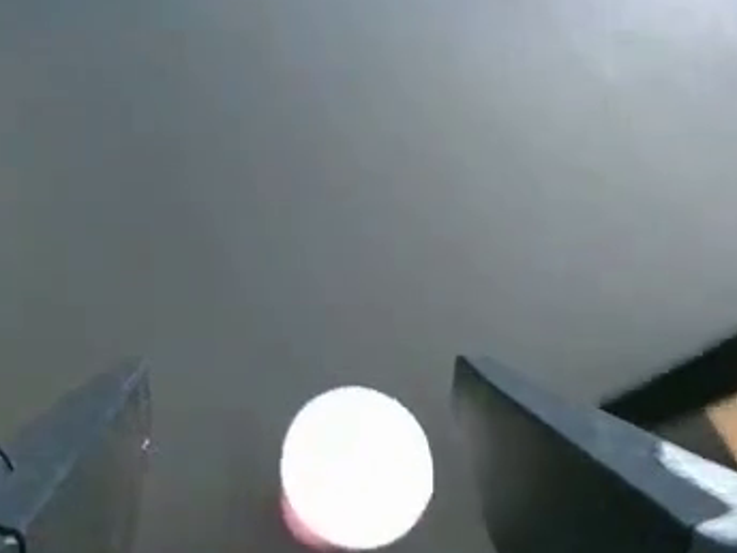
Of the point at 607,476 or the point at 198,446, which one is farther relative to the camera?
the point at 198,446

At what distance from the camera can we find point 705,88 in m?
0.26

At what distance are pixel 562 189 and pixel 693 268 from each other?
0.04 meters

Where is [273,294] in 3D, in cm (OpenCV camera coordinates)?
(-2.8, 0.5, 20.3)

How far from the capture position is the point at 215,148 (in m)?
0.22

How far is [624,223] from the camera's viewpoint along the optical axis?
0.23 m

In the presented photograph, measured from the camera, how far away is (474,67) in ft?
0.82

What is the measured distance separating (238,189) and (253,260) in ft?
0.08

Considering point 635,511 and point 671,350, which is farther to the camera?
point 671,350

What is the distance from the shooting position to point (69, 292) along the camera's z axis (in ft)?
0.63

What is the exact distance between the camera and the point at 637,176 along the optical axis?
240mm

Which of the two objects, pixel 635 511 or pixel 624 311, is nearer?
pixel 635 511

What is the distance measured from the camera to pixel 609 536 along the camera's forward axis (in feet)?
0.24

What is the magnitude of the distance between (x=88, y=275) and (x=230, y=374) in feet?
0.17

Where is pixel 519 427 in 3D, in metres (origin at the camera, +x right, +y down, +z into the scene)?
(0.018, 0.018, 0.089)

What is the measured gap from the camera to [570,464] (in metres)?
0.08

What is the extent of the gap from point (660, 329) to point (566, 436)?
0.491 ft

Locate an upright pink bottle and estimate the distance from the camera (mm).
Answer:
[358,470], 125 mm
